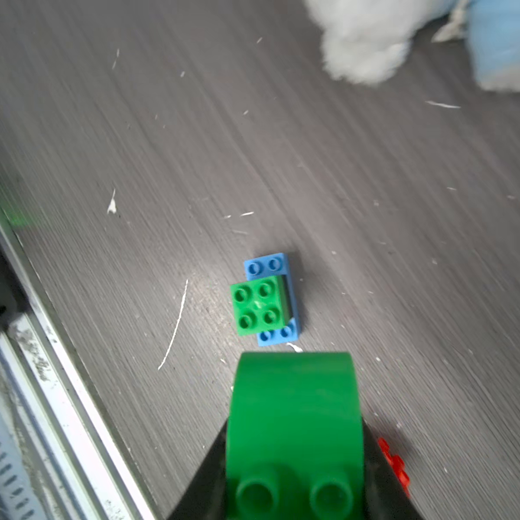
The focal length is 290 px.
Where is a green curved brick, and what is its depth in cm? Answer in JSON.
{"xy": [294, 437], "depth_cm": 6.7}
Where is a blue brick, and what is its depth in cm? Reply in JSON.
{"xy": [273, 264], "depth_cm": 22.7}
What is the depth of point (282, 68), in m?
0.246
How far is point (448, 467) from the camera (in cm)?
22.0
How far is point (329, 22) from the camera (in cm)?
19.6
